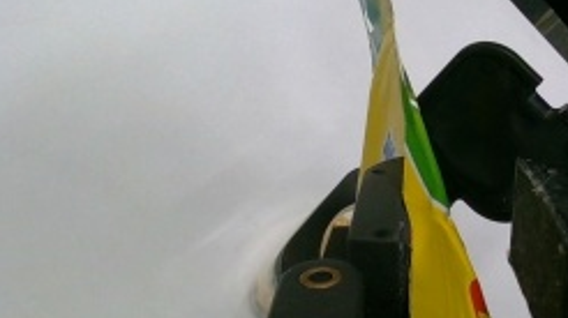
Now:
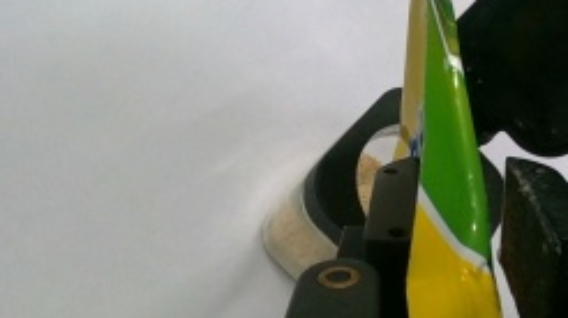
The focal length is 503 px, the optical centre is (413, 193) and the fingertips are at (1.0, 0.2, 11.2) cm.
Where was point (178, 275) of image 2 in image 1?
out of view
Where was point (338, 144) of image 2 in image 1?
[313, 215]
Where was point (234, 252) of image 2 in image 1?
[226, 314]
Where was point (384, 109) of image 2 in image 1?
[347, 188]
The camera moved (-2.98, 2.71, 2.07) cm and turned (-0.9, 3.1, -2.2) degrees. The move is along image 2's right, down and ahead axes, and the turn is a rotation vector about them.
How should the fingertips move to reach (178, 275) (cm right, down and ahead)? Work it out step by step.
In image 1: out of view, so can't triangulate
Depth ≈ 22.1 cm
Right of the camera = (x - centre x) · depth / focal length = (178 - 413) · 22.1 / 503 = -10.3 cm
Down from the camera = (y - centre y) · depth / focal length = (275 - 193) · 22.1 / 503 = 3.6 cm
From the fingertips = (right, down, depth) - fingertips = (-10.3, 3.6, 22.1) - (1.0, 0.2, 11.2) = (-11.3, 3.4, 10.9) cm
Is that point where the fingertips would close? no
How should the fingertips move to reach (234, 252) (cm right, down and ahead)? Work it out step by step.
In image 1: (226, 314)
Lens distortion: small
With the camera's turn undone = (226, 314) rotated by (0.9, -3.1, 2.2) degrees = (191, 300)
Disparity in y = 300 - 252 = 48 px
Pixels from centre = 300 - 193 = 107 px
Depth = (focal length · move down - pixels from centre · move ahead) / disparity = (503 · 2.71 - 107 · 2.07) / 48 = (1363.13 - 221.49) / 48 = 1141.64 / 48 = 23.8 cm
Right of the camera = (x - centre x) · depth / focal length = (234 - 413) · 23.8 / 503 = -8.5 cm
Down from the camera = (y - centre y) · depth / focal length = (252 - 193) · 23.8 / 503 = 2.8 cm
From the fingertips = (right, down, depth) - fingertips = (-8.5, 2.8, 23.8) - (1.0, 0.2, 11.2) = (-9.5, 2.6, 12.6) cm
Is that point where the fingertips would close? no
